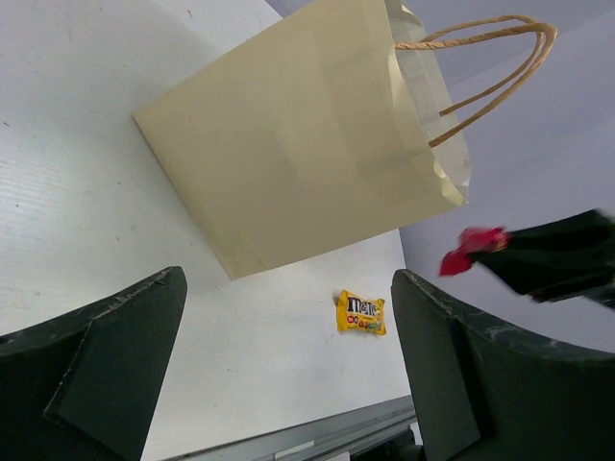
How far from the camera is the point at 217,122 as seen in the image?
334 millimetres

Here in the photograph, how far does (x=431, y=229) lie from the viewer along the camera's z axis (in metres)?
0.90

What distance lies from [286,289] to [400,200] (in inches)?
10.22

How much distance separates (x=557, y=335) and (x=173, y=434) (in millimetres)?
709

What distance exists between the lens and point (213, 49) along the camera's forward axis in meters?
0.53

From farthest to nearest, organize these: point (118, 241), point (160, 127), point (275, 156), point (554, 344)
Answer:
point (160, 127) > point (118, 241) > point (275, 156) > point (554, 344)

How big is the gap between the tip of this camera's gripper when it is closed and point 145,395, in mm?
64

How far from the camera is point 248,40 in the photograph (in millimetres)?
299

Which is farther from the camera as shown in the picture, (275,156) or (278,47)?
(275,156)

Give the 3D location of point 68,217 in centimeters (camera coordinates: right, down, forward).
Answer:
(-19.4, -1.4, 31.4)

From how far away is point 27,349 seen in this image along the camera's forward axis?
2.73 inches

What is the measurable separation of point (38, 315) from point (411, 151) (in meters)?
0.29

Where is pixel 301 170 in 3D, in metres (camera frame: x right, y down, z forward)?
(0.001, -0.052, 0.308)

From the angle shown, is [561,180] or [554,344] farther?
[561,180]

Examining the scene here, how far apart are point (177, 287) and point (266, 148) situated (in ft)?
0.65

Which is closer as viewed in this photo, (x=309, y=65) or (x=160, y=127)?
(x=309, y=65)

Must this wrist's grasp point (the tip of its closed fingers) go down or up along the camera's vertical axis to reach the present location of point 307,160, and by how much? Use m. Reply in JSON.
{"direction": "up", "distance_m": 0.075}

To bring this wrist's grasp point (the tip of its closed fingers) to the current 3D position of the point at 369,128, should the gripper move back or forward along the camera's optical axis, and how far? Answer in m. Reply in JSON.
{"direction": "forward", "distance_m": 0.110}

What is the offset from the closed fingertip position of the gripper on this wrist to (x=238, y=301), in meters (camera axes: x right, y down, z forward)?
(-0.066, 0.061, 0.288)

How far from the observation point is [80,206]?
0.32m

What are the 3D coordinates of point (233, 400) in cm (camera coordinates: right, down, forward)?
(-7.0, 17.4, 39.3)

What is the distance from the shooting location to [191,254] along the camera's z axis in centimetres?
40.3

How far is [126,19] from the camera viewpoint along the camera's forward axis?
41.8cm

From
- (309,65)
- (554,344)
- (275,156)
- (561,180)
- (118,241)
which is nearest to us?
(554,344)

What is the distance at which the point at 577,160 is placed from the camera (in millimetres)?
749

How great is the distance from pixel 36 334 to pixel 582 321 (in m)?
0.85

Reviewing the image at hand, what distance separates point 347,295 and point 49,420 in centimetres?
54.3
